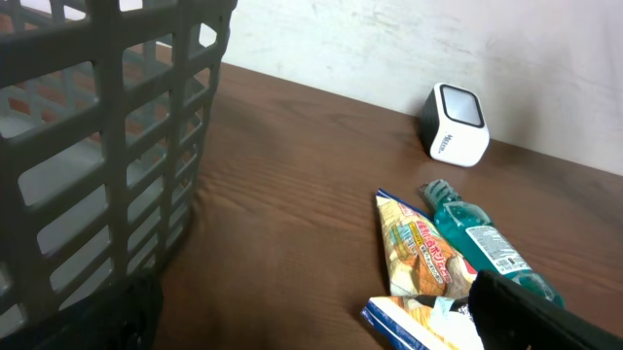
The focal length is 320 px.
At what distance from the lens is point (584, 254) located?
423 millimetres

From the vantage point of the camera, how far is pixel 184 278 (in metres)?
0.245

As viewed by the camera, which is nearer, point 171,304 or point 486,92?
point 171,304

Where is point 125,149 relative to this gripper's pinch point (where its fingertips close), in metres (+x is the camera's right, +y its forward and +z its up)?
(-0.069, 0.021, 0.044)

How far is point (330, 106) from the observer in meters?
0.543

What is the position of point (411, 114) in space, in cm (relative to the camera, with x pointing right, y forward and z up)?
(18.8, 61.4, 12.0)

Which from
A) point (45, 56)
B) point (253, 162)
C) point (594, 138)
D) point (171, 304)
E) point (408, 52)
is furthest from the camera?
point (594, 138)

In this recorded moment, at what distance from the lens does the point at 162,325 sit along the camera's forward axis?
0.215 metres

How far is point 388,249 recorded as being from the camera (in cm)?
29.4

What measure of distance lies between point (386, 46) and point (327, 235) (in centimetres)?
37.7

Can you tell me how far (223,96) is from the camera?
18.54 inches

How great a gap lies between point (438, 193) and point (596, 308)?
0.682ft

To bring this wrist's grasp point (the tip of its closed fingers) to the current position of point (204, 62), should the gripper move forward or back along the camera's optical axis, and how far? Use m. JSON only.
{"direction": "forward", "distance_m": 0.059}

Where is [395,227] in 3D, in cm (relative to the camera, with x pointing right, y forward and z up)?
(7.9, 30.6, -5.0)

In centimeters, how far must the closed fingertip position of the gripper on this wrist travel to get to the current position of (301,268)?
19.3

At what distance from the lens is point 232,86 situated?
0.502 metres

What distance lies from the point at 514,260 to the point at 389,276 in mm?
136

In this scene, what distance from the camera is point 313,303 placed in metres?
0.259

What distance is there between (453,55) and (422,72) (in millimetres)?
55

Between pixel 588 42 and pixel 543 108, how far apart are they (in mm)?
121

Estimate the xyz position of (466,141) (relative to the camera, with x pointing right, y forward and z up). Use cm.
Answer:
(23.1, 47.7, 5.2)

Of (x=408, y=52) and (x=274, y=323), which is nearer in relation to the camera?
(x=274, y=323)

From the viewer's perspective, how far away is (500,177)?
0.521 metres

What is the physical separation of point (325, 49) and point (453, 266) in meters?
0.423

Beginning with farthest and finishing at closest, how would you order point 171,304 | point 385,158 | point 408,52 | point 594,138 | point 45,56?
1. point 594,138
2. point 408,52
3. point 385,158
4. point 171,304
5. point 45,56

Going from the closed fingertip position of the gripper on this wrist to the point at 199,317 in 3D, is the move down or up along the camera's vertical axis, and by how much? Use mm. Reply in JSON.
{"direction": "down", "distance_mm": 68}

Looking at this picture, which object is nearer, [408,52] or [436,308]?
[436,308]
